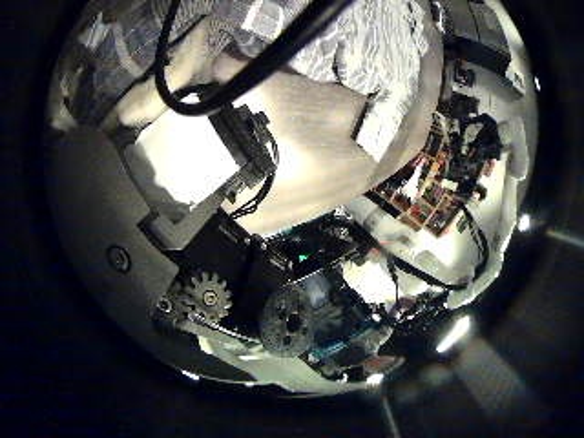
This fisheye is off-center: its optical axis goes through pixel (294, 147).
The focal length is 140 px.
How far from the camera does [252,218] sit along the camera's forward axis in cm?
21.4

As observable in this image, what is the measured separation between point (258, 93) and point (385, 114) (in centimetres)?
24.6

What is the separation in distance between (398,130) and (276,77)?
383 mm

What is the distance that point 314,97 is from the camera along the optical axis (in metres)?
0.177

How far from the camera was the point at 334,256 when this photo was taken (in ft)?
1.268

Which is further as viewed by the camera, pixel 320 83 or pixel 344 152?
pixel 344 152

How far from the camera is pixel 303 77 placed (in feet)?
0.521

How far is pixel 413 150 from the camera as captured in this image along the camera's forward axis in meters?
0.509

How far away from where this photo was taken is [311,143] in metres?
0.206

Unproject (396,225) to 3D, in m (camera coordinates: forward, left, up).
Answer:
(0.338, -0.331, -0.250)

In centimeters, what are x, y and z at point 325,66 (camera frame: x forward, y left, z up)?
(14.6, -3.7, 9.6)

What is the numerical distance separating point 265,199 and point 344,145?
16.6 cm

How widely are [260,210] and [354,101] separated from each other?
0.243 metres

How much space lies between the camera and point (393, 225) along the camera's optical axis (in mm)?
341

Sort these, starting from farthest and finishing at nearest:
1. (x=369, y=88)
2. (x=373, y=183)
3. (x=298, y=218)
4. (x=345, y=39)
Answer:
1. (x=373, y=183)
2. (x=298, y=218)
3. (x=369, y=88)
4. (x=345, y=39)

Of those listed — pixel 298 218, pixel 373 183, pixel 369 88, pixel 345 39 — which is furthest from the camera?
pixel 373 183

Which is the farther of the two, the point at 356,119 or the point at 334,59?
the point at 356,119

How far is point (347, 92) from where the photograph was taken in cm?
19.9

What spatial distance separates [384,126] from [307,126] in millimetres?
186

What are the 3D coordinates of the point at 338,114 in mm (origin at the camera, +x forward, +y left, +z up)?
(208, -70, 53)

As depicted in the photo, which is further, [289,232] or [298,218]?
[289,232]

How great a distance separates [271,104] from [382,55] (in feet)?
0.671

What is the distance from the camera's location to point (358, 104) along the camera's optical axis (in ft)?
0.726
